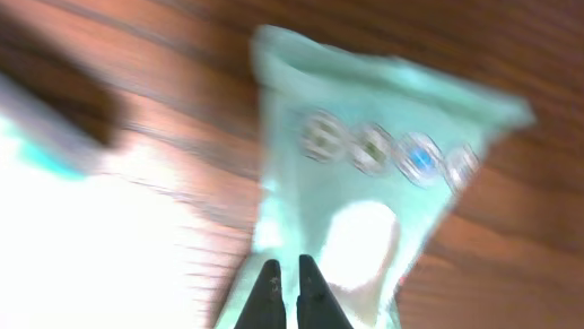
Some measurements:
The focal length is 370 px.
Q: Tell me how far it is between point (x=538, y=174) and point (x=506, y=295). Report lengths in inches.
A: Approximately 2.4 in.
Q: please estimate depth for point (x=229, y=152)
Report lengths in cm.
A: Approximately 13.0 cm.
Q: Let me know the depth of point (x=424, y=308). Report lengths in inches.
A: Approximately 6.8 in.
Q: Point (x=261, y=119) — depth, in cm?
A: Approximately 12.9 cm.
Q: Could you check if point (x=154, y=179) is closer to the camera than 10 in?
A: Yes.
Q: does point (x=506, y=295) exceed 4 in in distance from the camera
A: Yes.
